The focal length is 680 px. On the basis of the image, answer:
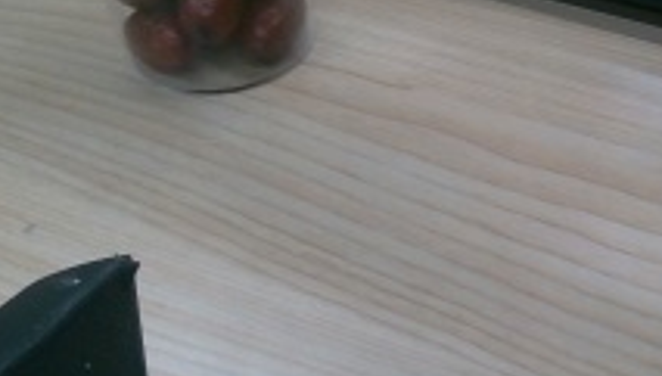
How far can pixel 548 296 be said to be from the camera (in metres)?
0.158

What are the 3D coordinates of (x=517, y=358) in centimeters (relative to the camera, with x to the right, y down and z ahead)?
(4.2, 3.8, 14.7)

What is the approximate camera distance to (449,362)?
14.8 centimetres

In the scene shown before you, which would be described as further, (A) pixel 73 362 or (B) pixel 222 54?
(B) pixel 222 54

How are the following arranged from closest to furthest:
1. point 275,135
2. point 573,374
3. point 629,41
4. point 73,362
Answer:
1. point 73,362
2. point 573,374
3. point 275,135
4. point 629,41

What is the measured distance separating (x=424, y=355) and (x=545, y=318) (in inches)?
1.20

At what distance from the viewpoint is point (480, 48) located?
22.9cm

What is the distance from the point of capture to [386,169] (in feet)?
0.626

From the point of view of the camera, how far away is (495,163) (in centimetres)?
19.0

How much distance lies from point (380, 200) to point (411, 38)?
0.250 ft

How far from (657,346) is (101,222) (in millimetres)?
142

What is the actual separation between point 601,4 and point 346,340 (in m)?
0.166

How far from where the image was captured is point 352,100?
0.212 metres

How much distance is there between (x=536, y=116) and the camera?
0.203 meters

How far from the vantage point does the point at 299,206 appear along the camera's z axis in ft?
0.602

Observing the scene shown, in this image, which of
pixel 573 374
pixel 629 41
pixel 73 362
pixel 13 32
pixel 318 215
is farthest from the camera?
pixel 13 32

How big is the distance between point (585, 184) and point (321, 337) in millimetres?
85

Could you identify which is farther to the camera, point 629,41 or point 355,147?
point 629,41

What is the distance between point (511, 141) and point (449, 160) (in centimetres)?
2.0

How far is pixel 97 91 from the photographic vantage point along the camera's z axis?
0.731 ft

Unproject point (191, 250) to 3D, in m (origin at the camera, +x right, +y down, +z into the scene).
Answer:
(-0.035, 0.016, 0.175)

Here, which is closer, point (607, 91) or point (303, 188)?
point (303, 188)

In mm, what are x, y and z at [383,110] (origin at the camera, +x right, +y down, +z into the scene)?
(17, -24, 208)
